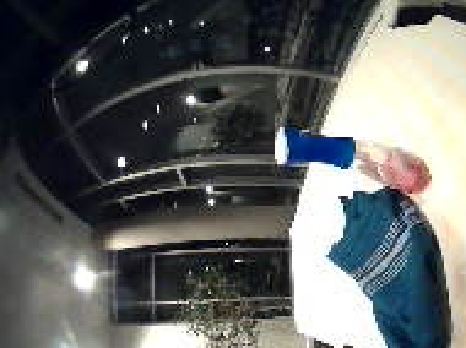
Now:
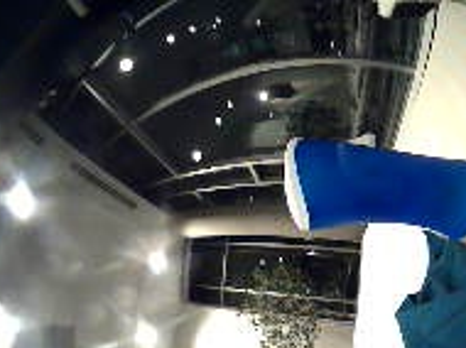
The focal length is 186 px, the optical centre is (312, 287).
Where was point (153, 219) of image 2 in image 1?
[77, 233]
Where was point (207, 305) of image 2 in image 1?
[139, 324]
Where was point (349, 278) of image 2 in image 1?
[278, 276]
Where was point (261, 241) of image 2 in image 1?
[186, 248]
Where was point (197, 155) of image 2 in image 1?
[121, 161]
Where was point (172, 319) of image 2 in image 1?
[108, 345]
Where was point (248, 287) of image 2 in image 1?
[179, 298]
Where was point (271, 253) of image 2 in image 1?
[197, 261]
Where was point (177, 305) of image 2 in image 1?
[109, 328]
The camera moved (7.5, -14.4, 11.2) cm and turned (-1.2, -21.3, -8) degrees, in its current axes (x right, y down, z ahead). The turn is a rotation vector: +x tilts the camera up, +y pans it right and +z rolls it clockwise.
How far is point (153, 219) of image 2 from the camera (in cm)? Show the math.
Same point in image 1: (77, 233)
Lens distortion: too large to triangulate
Estimated depth ≈ 275.2 cm
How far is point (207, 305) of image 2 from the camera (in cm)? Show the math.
Same point in image 1: (139, 324)
Lens distortion: too large to triangulate
Estimated depth ≈ 363.0 cm
